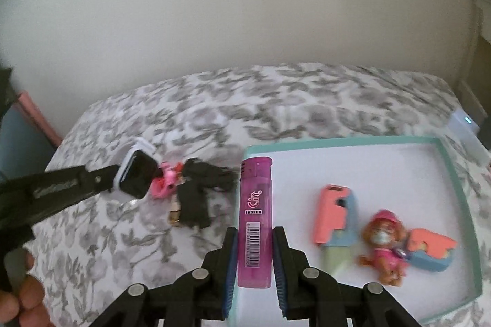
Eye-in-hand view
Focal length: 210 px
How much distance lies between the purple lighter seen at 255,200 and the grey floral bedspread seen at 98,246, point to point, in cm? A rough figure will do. approximately 33 centimetres
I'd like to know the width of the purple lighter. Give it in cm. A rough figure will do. approximately 2 centimetres
